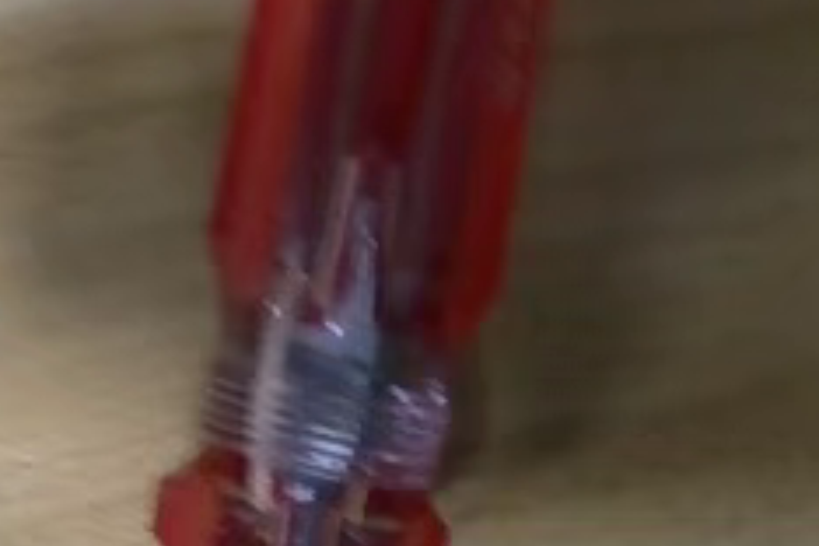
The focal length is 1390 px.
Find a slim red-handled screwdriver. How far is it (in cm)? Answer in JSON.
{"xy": [369, 173], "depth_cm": 10.7}
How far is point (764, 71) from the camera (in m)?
0.12
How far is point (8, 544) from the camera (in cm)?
12.0
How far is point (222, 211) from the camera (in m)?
0.11
